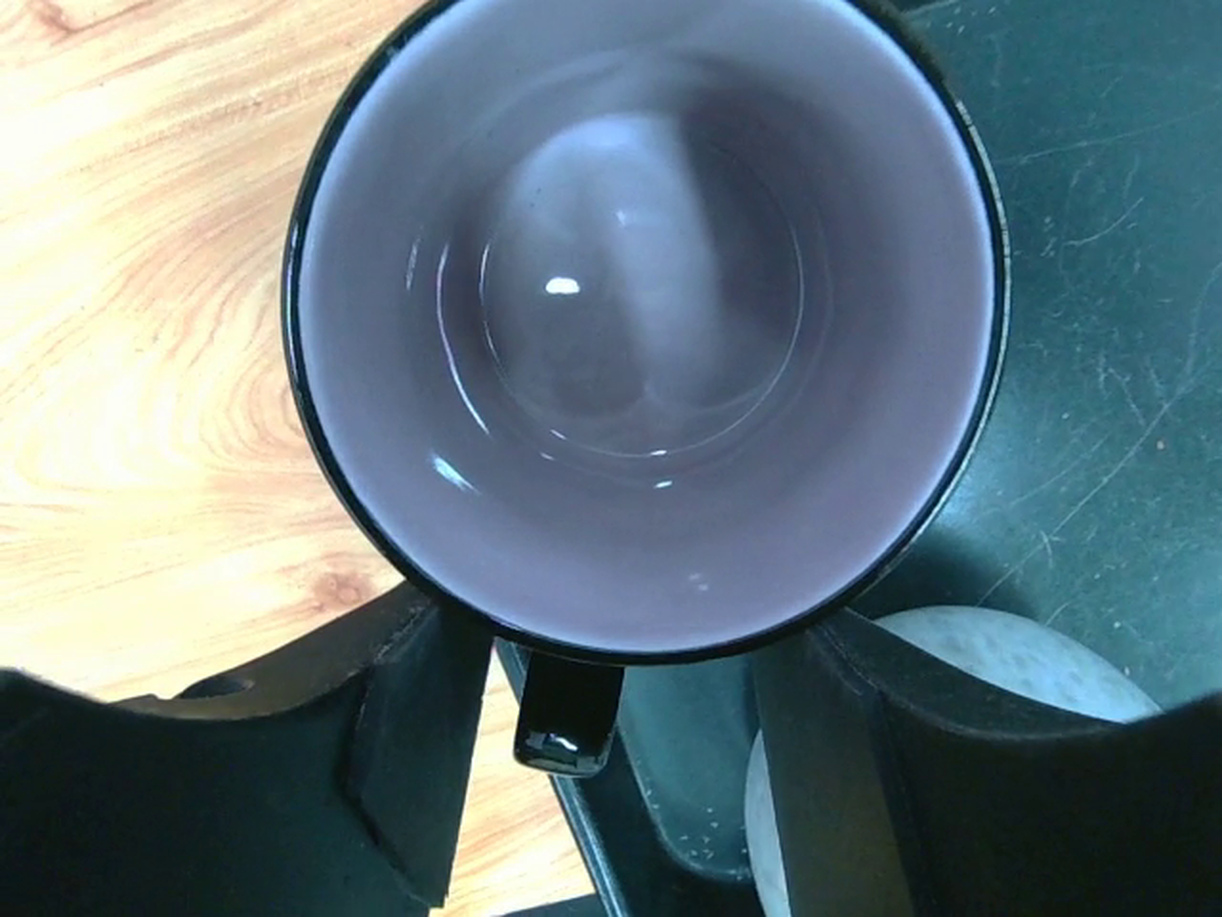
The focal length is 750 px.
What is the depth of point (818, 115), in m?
0.110
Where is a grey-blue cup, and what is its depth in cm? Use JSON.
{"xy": [646, 268], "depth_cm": 16.4}
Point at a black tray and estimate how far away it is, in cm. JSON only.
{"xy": [1079, 524], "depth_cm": 18.8}
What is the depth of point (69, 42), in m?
0.158
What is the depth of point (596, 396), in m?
0.171
